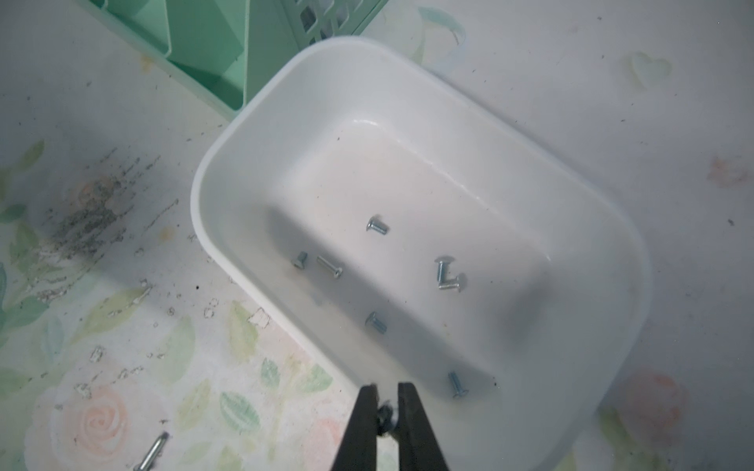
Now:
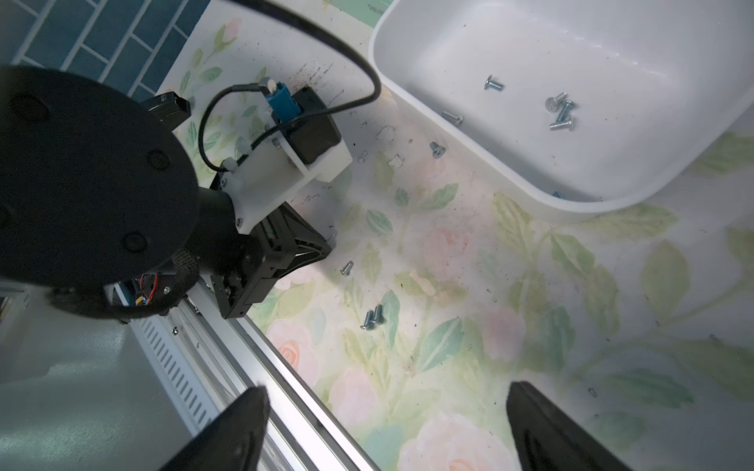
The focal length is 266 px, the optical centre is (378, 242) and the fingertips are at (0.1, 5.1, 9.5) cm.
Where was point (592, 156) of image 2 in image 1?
[481, 326]
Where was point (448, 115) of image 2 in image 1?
[324, 263]
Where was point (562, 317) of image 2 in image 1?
out of view
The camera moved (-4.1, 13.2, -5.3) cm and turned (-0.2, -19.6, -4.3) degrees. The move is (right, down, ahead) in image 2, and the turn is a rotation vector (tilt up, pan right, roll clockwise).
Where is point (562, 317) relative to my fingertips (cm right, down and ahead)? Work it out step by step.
In image 1: out of view, so can't triangulate
Depth by eye ≈ 20.4 cm
Right of the camera ≈ 14.1 cm
Down from the camera ≈ 5.4 cm
From the fingertips = (right, down, depth) − fingertips = (14.1, 5.4, 20.4) − (0.1, 5.1, 9.5) = (14.0, 0.3, 10.9) cm
Between the fingers? no
